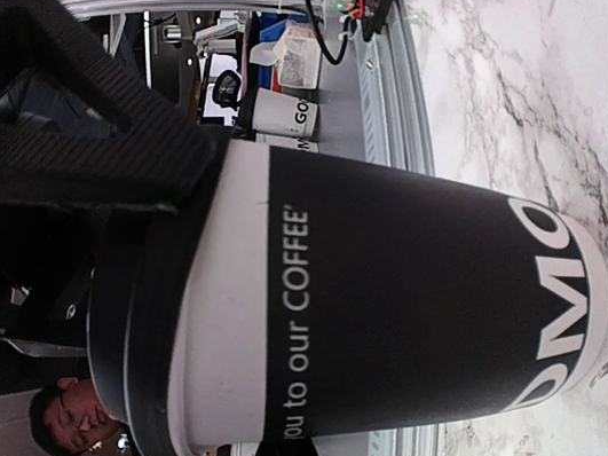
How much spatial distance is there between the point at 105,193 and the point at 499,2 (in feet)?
0.573

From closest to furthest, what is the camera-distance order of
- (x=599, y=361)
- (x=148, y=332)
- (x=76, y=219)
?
(x=148, y=332) < (x=599, y=361) < (x=76, y=219)

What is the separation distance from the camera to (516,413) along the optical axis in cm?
12.3

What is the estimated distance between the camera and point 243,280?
68mm

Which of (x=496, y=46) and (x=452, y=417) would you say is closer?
(x=452, y=417)

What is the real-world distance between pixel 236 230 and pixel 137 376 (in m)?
0.033

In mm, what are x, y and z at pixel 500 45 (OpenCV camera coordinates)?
(87, -81, 147)

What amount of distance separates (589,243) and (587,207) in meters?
0.014

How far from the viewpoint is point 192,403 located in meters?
0.067

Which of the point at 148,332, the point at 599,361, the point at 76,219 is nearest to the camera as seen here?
the point at 148,332

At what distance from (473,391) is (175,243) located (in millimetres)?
71

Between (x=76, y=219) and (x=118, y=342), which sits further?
(x=76, y=219)

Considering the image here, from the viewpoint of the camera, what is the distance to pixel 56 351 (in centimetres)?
13.0

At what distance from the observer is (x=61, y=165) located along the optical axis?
6.4 centimetres

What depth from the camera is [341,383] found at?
2.75 inches

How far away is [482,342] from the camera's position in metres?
0.075

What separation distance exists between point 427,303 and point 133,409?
2.40 inches

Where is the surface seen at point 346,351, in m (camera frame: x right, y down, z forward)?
(0.008, 0.022, 0.069)

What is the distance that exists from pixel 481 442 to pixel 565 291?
0.098 metres

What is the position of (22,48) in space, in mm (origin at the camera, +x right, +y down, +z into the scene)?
(-71, -47, 75)

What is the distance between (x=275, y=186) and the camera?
7.7 cm

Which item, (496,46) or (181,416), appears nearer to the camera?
(181,416)

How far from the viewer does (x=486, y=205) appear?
0.089 m
